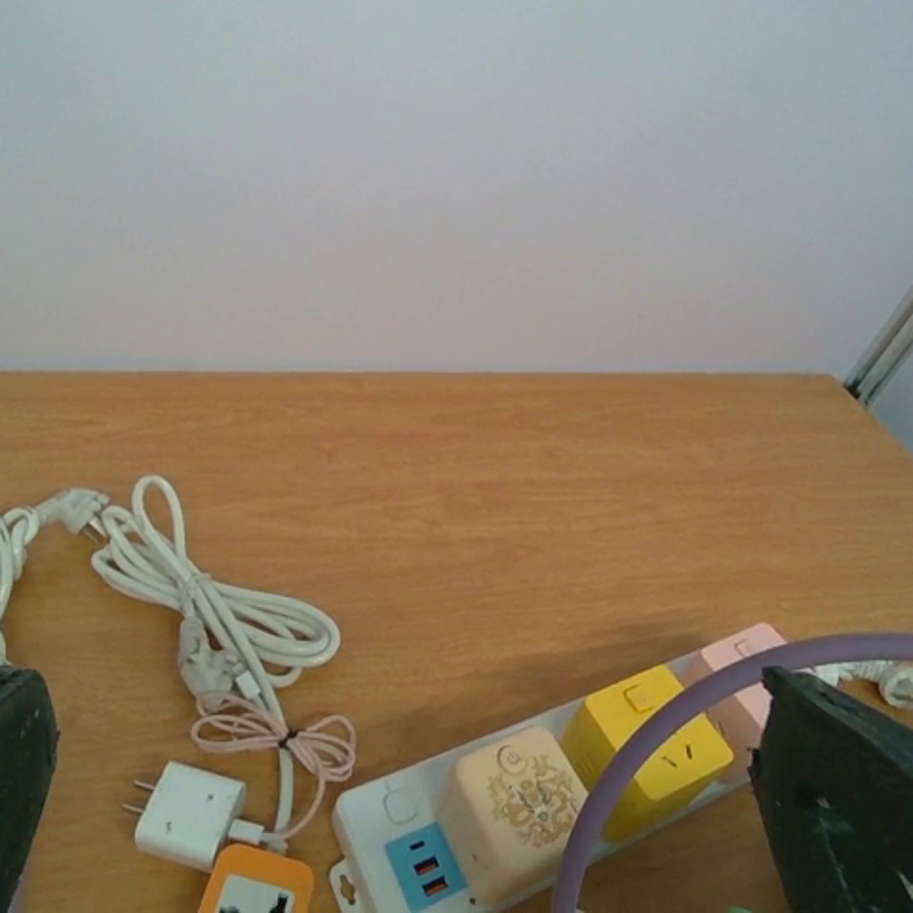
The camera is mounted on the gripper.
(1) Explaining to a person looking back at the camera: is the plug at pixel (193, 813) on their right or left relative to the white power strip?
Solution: right
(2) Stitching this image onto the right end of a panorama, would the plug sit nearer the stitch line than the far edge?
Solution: yes
